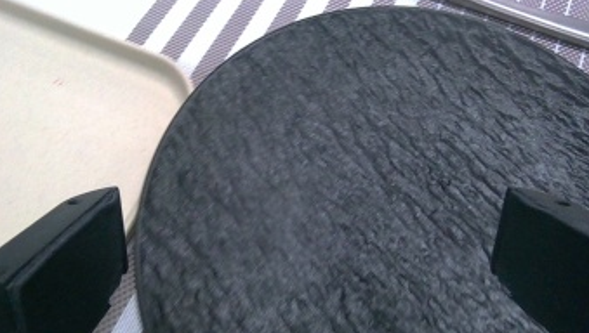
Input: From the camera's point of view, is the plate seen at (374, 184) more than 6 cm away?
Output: Yes.
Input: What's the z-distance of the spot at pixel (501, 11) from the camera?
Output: Relative to the camera, the spot at pixel (501, 11) sits at a depth of 21.0 cm.
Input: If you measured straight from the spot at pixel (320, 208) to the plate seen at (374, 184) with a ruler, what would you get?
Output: The spot at pixel (320, 208) and the plate seen at (374, 184) sit about 2.5 cm from each other.
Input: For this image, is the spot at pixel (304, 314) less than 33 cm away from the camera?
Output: Yes.
